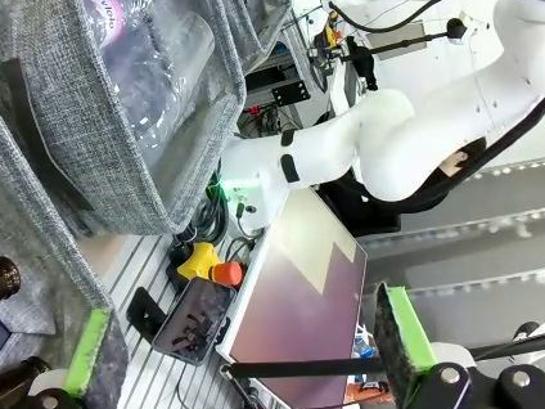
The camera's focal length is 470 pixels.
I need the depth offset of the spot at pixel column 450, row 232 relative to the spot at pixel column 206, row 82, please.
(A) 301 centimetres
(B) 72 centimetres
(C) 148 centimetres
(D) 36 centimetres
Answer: (A) 301 centimetres
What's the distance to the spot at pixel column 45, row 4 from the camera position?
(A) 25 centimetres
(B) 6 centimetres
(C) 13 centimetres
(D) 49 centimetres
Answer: (A) 25 centimetres
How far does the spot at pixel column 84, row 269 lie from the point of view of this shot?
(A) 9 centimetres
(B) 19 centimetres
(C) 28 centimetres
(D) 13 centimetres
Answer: (C) 28 centimetres
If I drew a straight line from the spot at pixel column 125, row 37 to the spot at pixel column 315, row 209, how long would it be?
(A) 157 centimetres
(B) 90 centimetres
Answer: (B) 90 centimetres
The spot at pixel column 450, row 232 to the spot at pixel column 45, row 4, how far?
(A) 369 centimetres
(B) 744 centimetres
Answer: (A) 369 centimetres
